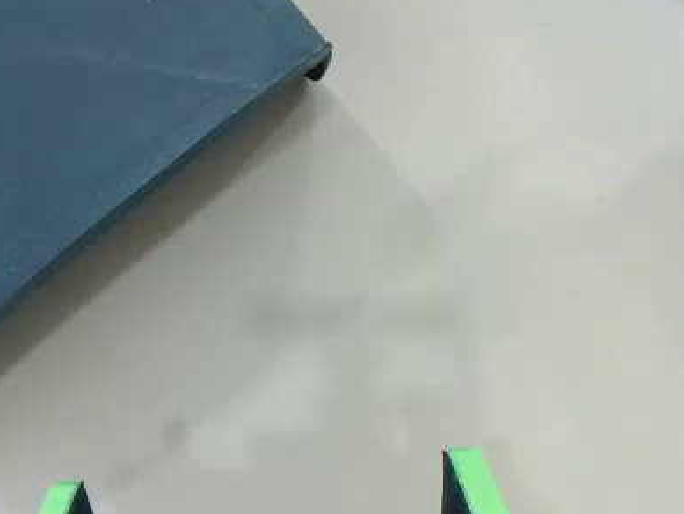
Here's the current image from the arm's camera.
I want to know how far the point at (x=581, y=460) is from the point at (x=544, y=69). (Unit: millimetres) 164 mm.
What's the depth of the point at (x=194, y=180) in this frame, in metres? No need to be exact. 0.26 m.
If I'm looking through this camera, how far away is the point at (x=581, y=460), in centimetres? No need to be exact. 24 cm.
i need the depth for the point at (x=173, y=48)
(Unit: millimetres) 197 mm.
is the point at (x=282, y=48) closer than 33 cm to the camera Yes.
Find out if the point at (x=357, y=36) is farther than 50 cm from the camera No.
